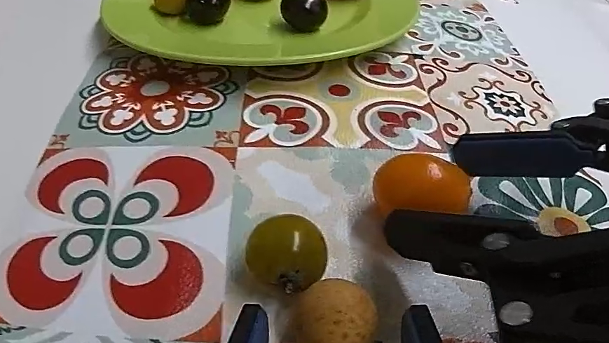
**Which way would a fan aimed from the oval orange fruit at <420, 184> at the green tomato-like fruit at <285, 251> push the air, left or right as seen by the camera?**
left

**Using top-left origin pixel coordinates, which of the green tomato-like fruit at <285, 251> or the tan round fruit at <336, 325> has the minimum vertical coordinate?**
the green tomato-like fruit

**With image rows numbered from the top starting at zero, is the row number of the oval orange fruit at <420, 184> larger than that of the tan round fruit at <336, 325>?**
no

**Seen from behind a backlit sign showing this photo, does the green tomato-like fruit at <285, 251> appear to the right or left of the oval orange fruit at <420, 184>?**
right

